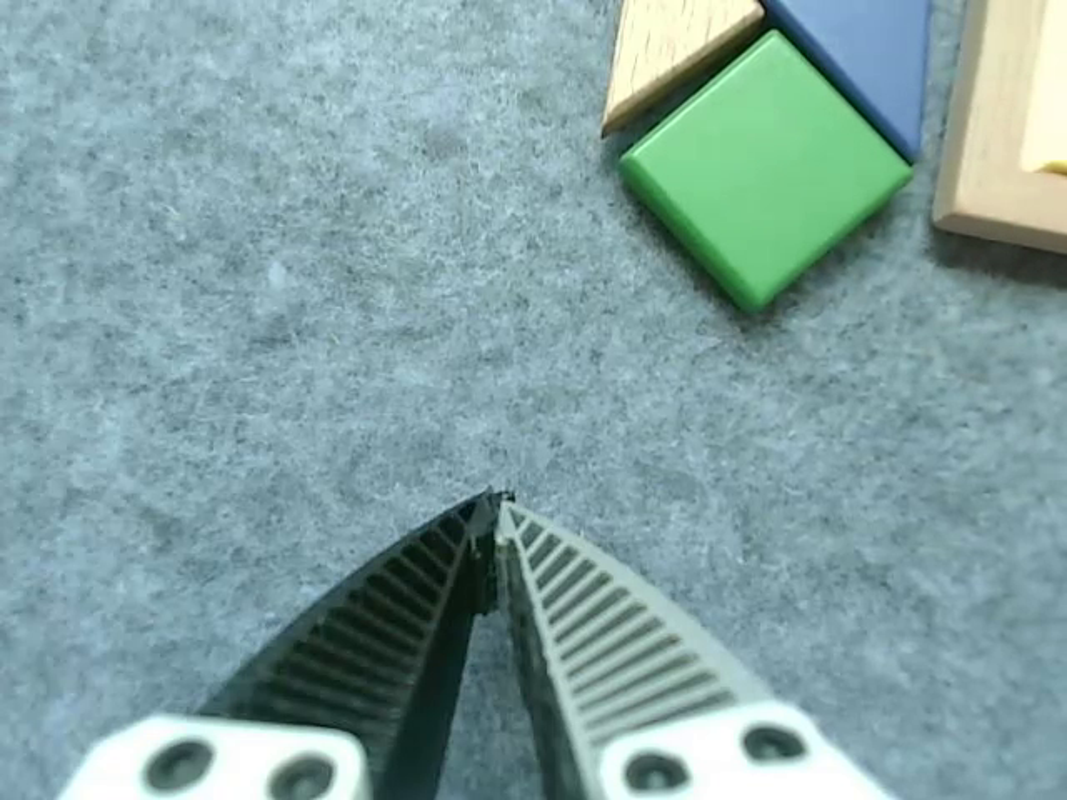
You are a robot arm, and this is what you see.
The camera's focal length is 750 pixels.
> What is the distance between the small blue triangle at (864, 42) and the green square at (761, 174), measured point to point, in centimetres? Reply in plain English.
The green square at (761, 174) lies at a distance from the small blue triangle at (864, 42) of about 3 cm.
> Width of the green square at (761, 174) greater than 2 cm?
Yes
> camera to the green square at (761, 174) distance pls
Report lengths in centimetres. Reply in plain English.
The camera is separated from the green square at (761, 174) by 13 cm.
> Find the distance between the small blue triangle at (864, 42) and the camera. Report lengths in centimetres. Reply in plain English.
The small blue triangle at (864, 42) has a depth from the camera of 13 cm.
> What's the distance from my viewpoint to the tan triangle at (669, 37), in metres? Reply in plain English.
The distance from the camera to the tan triangle at (669, 37) is 0.13 m.
